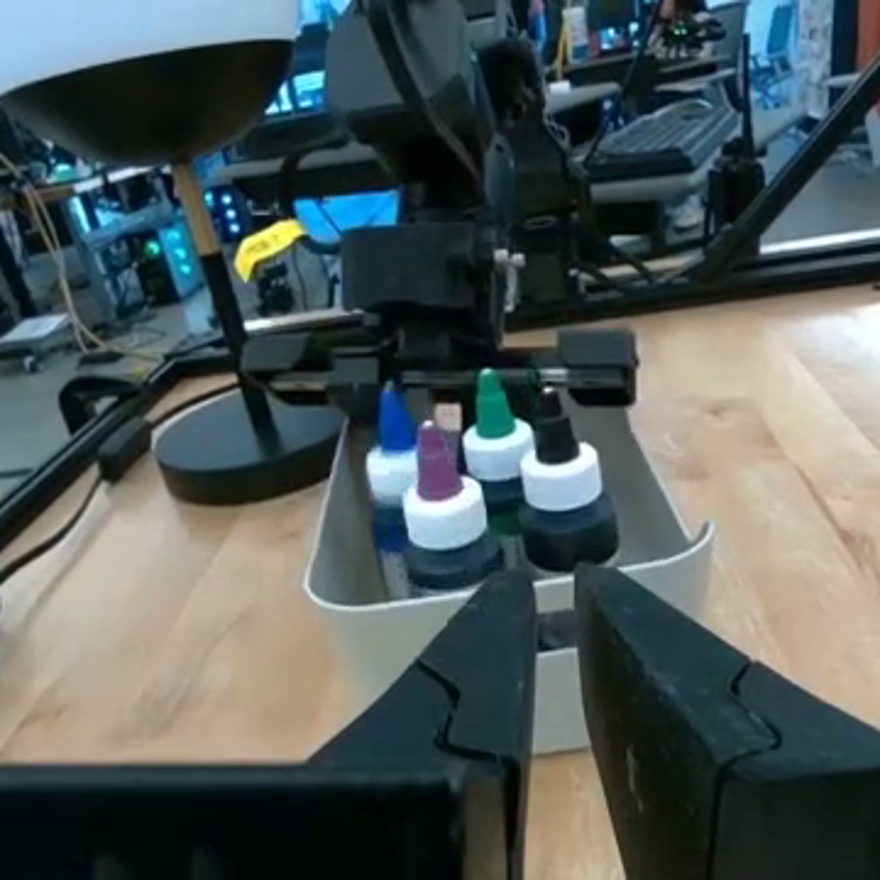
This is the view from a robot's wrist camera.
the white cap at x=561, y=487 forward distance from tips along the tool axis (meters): 0.153
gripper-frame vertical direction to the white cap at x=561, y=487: down
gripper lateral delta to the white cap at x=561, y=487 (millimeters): right 19
